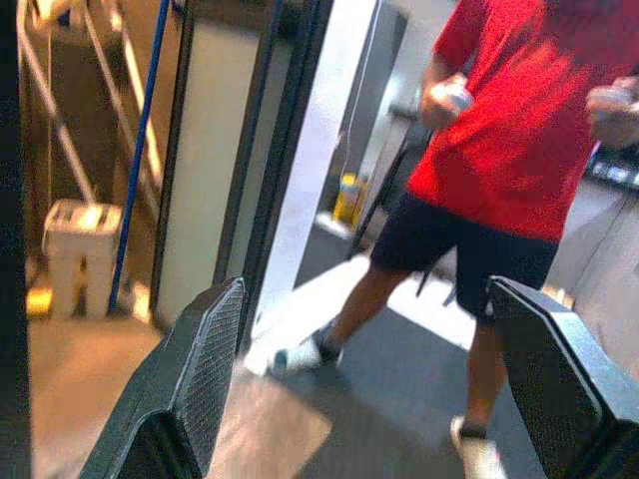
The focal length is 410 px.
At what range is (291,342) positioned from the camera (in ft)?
4.613

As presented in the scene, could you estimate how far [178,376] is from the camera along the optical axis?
0.071 m

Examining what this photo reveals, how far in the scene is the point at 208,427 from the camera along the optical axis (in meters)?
0.082

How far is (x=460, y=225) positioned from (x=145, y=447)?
3.176 ft

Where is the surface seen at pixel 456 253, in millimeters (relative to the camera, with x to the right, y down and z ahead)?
(346, 50, 1017)

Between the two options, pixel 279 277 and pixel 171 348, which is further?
pixel 279 277

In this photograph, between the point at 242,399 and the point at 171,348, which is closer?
the point at 171,348

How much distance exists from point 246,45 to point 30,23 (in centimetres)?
60.9

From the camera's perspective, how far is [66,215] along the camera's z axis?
3.904ft

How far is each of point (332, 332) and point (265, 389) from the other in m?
0.271

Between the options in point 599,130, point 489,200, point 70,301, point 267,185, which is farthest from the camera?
point 70,301

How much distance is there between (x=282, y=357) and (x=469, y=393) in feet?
1.856

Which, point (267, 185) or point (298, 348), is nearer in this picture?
point (267, 185)

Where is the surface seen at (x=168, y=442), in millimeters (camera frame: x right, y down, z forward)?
(-26, 35, 68)

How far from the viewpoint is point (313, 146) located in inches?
44.28

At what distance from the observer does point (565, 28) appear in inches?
30.24

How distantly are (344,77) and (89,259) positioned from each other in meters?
0.917

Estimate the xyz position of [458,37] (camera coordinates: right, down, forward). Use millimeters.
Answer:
(308, -436, 889)

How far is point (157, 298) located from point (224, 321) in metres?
1.282

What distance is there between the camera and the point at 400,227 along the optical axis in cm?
103.1

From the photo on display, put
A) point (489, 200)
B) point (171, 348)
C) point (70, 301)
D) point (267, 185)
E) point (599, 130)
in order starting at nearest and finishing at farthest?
1. point (171, 348)
2. point (599, 130)
3. point (489, 200)
4. point (267, 185)
5. point (70, 301)

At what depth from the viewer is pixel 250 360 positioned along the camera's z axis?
127.7 centimetres

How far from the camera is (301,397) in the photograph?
1201 millimetres
